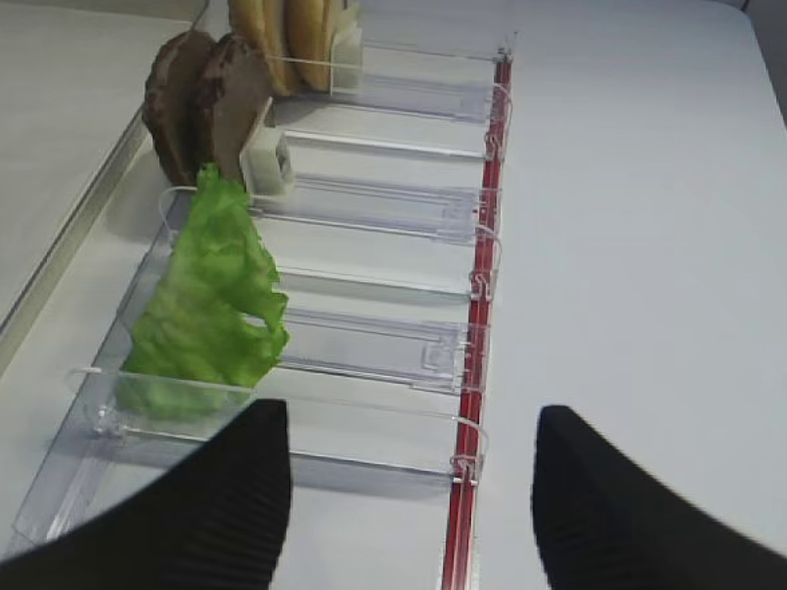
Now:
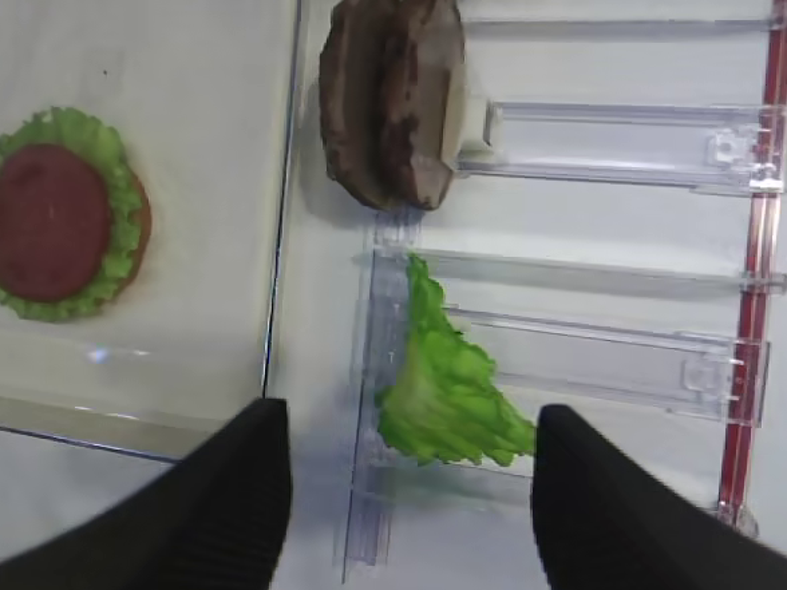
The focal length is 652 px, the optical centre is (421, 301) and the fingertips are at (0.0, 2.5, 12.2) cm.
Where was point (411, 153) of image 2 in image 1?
[215, 101]
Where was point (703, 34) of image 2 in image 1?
[440, 160]
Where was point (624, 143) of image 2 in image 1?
[385, 207]
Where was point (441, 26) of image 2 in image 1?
[255, 63]
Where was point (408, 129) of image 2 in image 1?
[217, 87]
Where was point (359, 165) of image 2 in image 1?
[171, 116]
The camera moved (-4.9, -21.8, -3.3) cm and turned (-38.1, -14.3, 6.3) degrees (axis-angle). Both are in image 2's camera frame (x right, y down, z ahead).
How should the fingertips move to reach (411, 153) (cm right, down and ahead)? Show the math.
In image 1: (215, 101)
Lens distortion: small
With the camera's turn undone = (215, 101) rotated by (38.1, 14.3, -6.3) degrees = (256, -546)
Disparity in y = -546 - 153 = -699 px
Pixels from centre = -546 - 301 = -847 px
Depth = (focal length * move down - pixels from centre * move ahead) / disparity = (652 * (-21.8) - (-847) * (-3.3)) / (-699) = (-14213.6 - 2795.1) / (-699) = -17008.7 / (-699) = 24.3 cm
Right of the camera = (x - centre x) * depth / focal length = (411 - 421) * 24.3 / 652 = -0.4 cm
Down from the camera = (y - centre y) * depth / focal length = (153 - 301) * 24.3 / 652 = -5.5 cm
Offset = (right, down, depth) - fingertips = (-0.4, -5.5, 24.3) - (0.0, 2.5, 12.2) = (-0.4, -8.0, 12.1) cm
Between the fingers? no
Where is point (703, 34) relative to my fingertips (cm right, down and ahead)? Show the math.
In image 1: (440, 160)
Lens distortion: small
With the camera's turn undone = (440, 160) rotated by (38.1, 14.3, -6.3) degrees = (613, -530)
Disparity in y = -530 - 34 = -564 px
Pixels from centre = -530 - 301 = -831 px
Depth = (focal length * move down - pixels from centre * move ahead) / disparity = (652 * (-21.8) - (-831) * (-3.3)) / (-564) = (-14213.6 - 2742.3) / (-564) = -16955.9 / (-564) = 30.1 cm
Right of the camera ≈ 12.8 cm
Down from the camera ≈ -12.2 cm
Offset = (right, down, depth) - fingertips = (12.8, -12.2, 30.1) - (0.0, 2.5, 12.2) = (12.8, -14.7, 17.9) cm
Between the fingers? no
